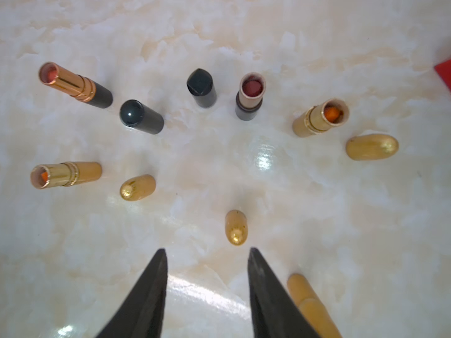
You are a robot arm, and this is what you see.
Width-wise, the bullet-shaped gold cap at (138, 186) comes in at 0.7 in.
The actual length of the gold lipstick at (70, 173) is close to 2.2 in.
